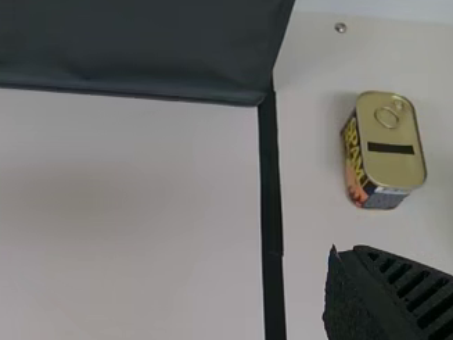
How much does the tin @ (380, 135) measure along its longest side? [millimetres]
109 mm

In this image, is the tin @ (380, 135) narrower than 36 mm? Answer yes or no.
No

what is distance between the tin @ (380, 135) and the black strip @ (269, 163)
[millimetres]
101 mm

